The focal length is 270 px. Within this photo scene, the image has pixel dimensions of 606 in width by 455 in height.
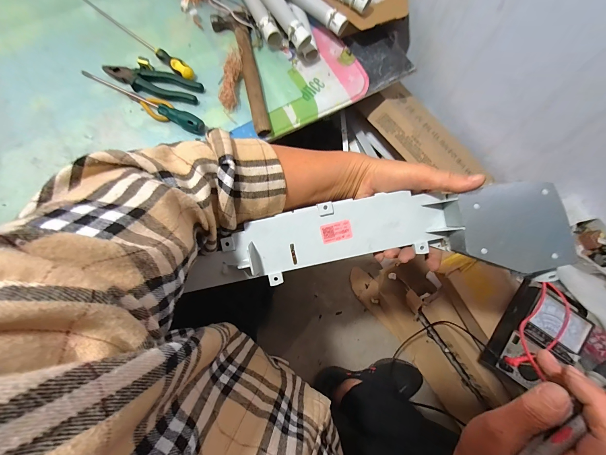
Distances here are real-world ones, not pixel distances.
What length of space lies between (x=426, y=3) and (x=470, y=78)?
0.19 m

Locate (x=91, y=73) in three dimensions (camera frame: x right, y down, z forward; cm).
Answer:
(-43.2, -31.4, 54.5)

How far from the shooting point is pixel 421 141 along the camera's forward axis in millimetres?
619

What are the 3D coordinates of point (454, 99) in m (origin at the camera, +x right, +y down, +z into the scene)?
(0.377, -0.318, 0.662)

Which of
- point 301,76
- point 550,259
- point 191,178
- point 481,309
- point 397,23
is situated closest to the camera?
point 191,178

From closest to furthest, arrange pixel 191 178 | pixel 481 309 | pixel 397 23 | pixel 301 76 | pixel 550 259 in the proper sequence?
pixel 191 178 < pixel 550 259 < pixel 481 309 < pixel 301 76 < pixel 397 23

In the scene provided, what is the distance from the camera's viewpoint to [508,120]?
57.6 cm

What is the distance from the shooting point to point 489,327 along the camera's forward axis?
1.646ft

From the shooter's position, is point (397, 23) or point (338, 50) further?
point (397, 23)

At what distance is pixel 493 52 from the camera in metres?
0.53

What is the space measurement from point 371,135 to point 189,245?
63.2 centimetres

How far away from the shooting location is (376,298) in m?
0.72

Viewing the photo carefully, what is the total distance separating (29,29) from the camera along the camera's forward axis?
0.57 m

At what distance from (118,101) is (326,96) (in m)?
0.42

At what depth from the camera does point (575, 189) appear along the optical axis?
1.736 feet

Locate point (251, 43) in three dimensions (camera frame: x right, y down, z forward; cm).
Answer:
(-11.1, -39.6, 57.4)

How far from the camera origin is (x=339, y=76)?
1.894 ft

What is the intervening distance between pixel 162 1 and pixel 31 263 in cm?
76.1

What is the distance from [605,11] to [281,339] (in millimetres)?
826

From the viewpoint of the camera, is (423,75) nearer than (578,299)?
No

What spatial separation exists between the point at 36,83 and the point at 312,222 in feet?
2.24

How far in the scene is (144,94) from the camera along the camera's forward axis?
533 millimetres
